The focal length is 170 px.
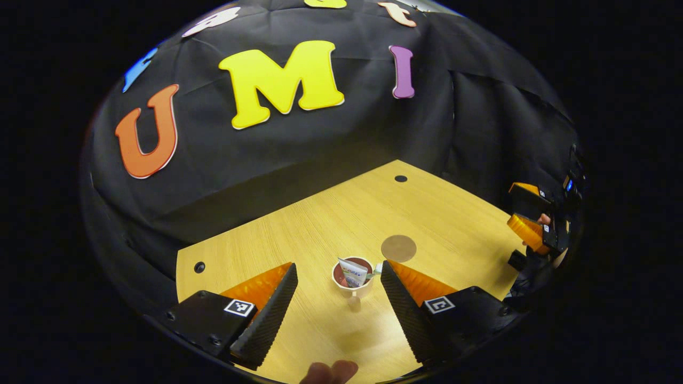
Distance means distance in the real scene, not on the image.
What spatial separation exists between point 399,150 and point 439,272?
23.30 inches

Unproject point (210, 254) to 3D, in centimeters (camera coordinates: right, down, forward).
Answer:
(-40.1, 20.7, 38.9)

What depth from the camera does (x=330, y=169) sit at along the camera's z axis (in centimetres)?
58.4

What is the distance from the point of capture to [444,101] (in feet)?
1.88

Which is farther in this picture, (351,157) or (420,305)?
(351,157)

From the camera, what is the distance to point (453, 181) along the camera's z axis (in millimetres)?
848

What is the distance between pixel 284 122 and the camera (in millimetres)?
427

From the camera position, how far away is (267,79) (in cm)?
33.1

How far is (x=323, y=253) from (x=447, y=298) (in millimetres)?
356

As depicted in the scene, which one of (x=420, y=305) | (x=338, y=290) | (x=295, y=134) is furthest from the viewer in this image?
(x=295, y=134)

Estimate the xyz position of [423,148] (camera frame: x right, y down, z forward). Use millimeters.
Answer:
(403, -258, 714)

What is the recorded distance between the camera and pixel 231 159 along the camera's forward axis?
0.40 m

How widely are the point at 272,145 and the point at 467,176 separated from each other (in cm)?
104.7

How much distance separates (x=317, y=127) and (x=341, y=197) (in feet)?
0.89

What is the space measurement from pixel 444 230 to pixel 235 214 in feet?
2.07

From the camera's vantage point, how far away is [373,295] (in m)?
0.28

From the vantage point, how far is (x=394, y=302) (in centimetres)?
9.7

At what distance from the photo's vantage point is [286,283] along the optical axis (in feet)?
0.35

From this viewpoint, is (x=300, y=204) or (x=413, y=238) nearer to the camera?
(x=413, y=238)

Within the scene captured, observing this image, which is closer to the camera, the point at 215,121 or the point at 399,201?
the point at 215,121

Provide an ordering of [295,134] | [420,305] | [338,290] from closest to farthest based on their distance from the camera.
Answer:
[420,305]
[338,290]
[295,134]

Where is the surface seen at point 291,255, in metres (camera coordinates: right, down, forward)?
(-0.120, 0.168, 0.393)

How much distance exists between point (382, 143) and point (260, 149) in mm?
455
